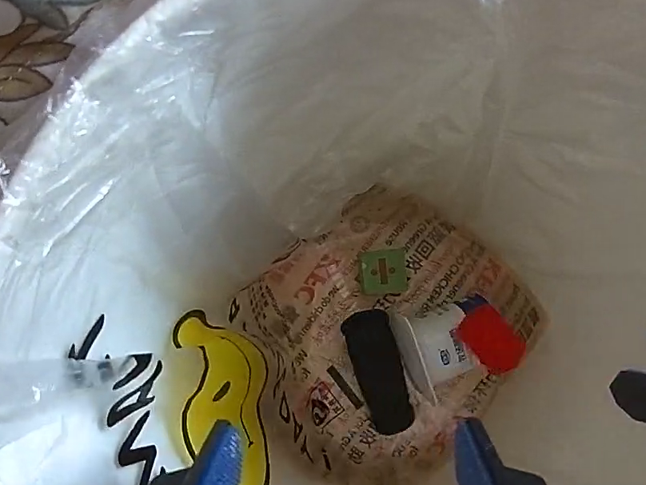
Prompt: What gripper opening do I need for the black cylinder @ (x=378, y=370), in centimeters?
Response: around 3.6 centimeters

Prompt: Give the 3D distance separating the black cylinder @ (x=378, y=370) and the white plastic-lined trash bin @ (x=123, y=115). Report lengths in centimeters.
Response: around 28.4 centimeters

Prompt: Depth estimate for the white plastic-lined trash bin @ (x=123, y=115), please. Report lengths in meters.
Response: around 0.083 meters

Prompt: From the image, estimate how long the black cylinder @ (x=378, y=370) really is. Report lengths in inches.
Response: around 3.7 inches

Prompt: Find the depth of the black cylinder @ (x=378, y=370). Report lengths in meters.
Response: around 0.348 meters

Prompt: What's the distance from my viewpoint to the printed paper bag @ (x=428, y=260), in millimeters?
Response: around 355 millimeters

